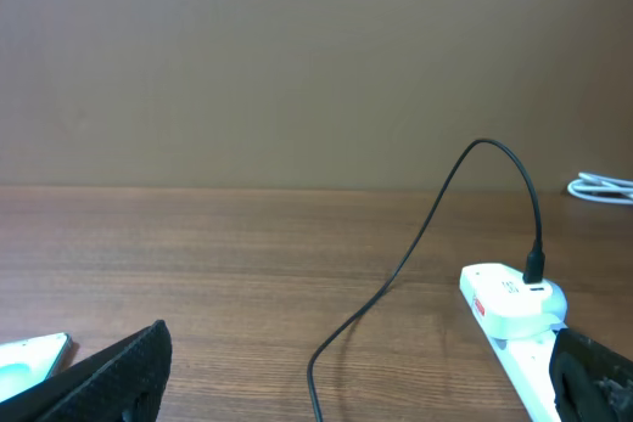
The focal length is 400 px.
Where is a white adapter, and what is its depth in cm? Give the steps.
Pixel: (517, 308)
Edges: (496, 352), (565, 314)
Apparent size = sqrt((565 - 496)^2 + (352 - 314)^2) = 79 px
Actual size: about 6.2 cm
Distance from the camera = focal length * actual size / apparent size = 400 * 6.2 / 79 = 31.4 cm
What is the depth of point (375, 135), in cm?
59.7
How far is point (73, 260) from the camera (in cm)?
45.5
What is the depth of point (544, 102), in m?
0.57
